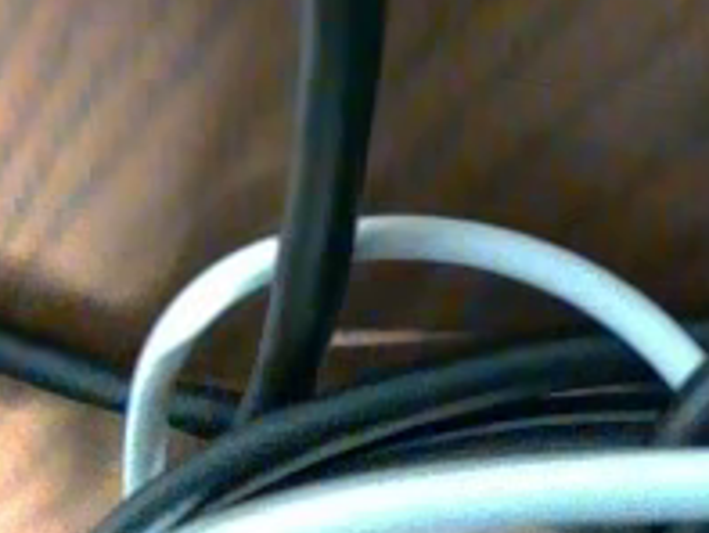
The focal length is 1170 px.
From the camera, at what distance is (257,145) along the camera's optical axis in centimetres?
8.8

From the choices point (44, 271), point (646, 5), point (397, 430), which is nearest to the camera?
point (646, 5)

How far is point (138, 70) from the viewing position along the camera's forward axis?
0.293ft

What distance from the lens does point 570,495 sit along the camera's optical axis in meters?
0.068

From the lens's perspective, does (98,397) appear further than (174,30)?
Yes

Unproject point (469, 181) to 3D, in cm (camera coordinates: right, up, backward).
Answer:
(0.8, 0.6, -8.0)

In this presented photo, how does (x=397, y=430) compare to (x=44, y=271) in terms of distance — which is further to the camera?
(x=44, y=271)

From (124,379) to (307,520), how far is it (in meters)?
0.035

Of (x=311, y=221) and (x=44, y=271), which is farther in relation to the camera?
(x=44, y=271)

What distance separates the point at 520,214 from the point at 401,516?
0.021m

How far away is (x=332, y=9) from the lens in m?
0.074

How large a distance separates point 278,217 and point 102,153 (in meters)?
0.015

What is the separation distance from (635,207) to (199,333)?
4.1 centimetres

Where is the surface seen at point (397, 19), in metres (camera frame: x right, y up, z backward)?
(0.003, 0.015, -0.075)

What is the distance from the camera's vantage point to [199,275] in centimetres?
9.9

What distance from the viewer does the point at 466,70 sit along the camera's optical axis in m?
0.075

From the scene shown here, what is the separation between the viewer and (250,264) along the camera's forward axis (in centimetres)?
9.2

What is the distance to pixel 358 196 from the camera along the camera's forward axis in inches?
3.24

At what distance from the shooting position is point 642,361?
77mm

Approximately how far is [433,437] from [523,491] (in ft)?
0.056

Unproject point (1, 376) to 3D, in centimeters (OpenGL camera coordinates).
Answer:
(-3.2, -1.0, -12.2)

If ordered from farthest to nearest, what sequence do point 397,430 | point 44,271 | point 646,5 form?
point 44,271, point 397,430, point 646,5
